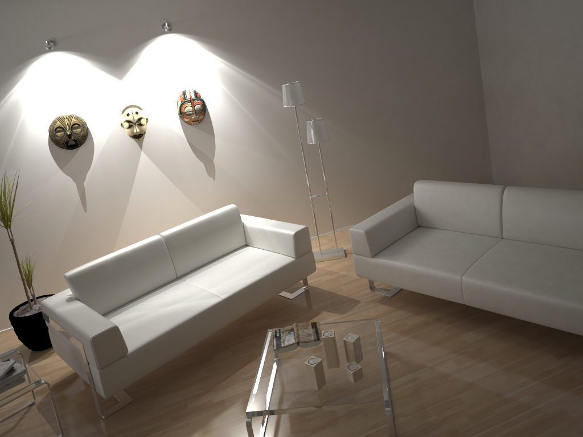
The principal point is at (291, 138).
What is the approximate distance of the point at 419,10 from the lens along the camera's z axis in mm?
5349

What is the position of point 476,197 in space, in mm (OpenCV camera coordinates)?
(1347, 429, 3623)

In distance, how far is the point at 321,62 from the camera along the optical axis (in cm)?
506

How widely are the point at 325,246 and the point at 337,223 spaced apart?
0.41 metres

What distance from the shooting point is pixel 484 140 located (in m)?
5.79

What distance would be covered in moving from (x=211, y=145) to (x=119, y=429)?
252 cm

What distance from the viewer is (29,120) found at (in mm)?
4264

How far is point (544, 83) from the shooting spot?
4.87m

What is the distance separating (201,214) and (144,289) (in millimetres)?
1267

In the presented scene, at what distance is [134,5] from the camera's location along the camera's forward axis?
14.6 ft

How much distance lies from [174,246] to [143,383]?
3.19 feet

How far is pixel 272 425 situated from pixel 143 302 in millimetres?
1317

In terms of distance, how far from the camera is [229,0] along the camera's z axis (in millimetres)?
4697

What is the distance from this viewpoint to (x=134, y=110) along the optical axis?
443 cm

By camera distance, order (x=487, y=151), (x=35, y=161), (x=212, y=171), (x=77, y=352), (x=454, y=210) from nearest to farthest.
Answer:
(x=77, y=352) → (x=454, y=210) → (x=35, y=161) → (x=212, y=171) → (x=487, y=151)

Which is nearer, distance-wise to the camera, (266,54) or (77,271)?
(77,271)

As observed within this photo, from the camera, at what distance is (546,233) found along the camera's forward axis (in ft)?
10.7

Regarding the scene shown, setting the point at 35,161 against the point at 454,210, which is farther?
the point at 35,161

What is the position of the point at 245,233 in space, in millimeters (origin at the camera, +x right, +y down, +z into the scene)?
(-392, 811, 4265)

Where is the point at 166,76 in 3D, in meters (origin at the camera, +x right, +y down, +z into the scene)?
(-1.15, -0.57, 4.59)

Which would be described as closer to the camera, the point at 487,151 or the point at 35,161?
the point at 35,161

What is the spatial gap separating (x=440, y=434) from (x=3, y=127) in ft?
12.9

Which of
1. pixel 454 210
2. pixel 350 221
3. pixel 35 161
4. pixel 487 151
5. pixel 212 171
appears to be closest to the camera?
pixel 454 210
